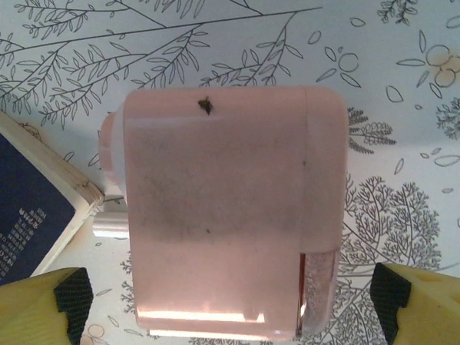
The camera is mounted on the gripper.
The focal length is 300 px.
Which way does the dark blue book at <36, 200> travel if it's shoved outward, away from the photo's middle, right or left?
left

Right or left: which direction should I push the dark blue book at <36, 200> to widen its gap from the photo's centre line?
left

